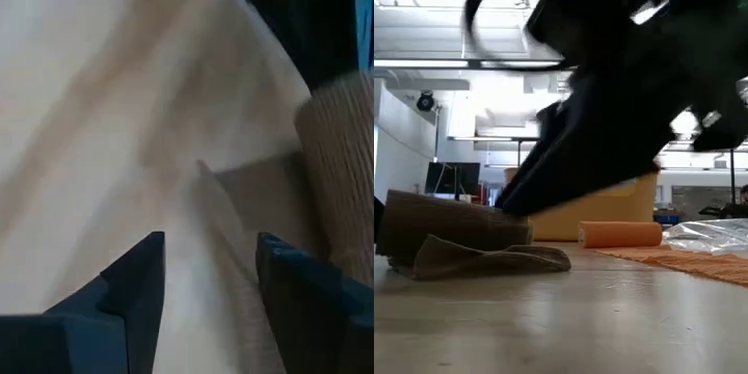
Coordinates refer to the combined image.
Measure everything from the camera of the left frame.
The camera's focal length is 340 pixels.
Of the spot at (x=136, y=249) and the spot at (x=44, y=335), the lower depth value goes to the spot at (x=44, y=335).
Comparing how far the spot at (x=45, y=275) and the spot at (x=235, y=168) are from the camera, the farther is the spot at (x=235, y=168).
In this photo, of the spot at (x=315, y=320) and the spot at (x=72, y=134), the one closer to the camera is the spot at (x=315, y=320).
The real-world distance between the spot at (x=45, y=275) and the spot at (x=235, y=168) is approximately 9.7 centimeters.
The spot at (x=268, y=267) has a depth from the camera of 9.2 centimeters.
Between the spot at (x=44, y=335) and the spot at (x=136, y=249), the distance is 5.7 centimeters.
